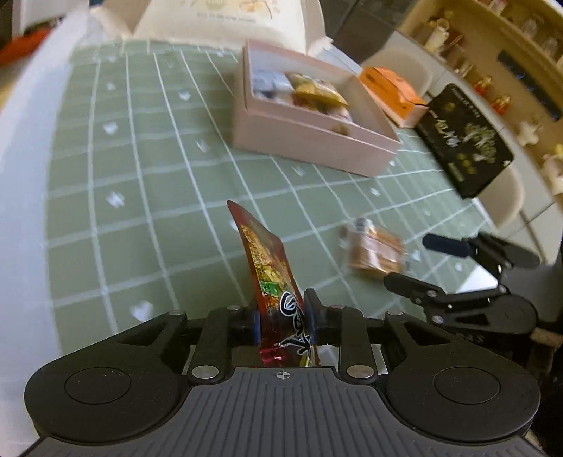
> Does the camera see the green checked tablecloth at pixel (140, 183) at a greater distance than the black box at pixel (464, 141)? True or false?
False.
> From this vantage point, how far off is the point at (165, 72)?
30.7 cm.
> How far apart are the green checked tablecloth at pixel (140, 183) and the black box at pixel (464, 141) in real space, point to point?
59.1 cm.
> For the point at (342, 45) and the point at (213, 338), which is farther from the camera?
The point at (342, 45).
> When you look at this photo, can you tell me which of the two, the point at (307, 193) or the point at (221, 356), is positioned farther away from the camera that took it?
The point at (307, 193).
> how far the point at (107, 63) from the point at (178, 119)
20.5 cm.
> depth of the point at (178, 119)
26.5 cm.
